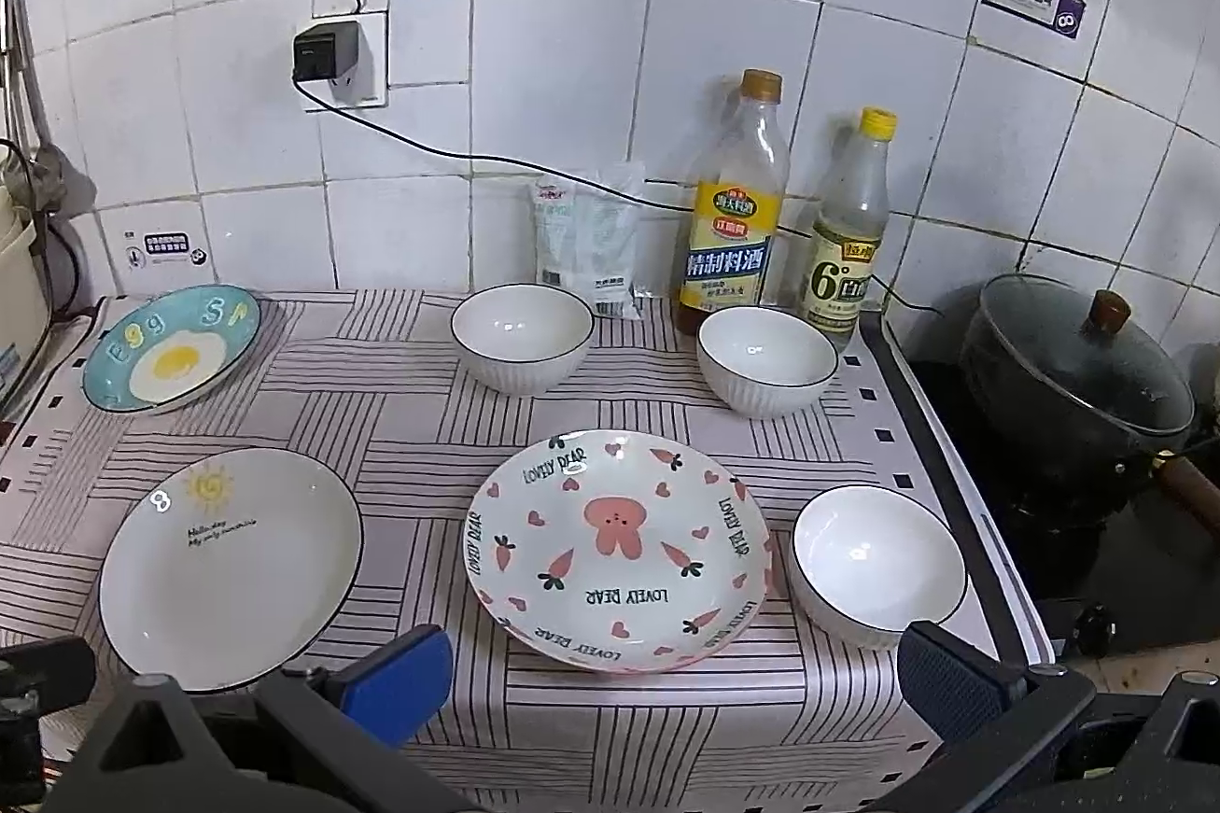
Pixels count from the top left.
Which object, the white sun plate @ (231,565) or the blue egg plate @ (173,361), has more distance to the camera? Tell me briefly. Looks like the blue egg plate.
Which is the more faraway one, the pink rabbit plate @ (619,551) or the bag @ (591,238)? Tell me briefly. I think the bag.
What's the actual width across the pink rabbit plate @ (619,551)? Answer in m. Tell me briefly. About 0.200 meters across.
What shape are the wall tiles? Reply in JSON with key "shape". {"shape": "rectangular"}
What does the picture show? Two gripper jaws reach toward a cloth-covered kitchen counter holding decorated plates, white bowls and bottles, with a lidded pot on a stove to the right.
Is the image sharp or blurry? Fairly sharp, slightly grainy
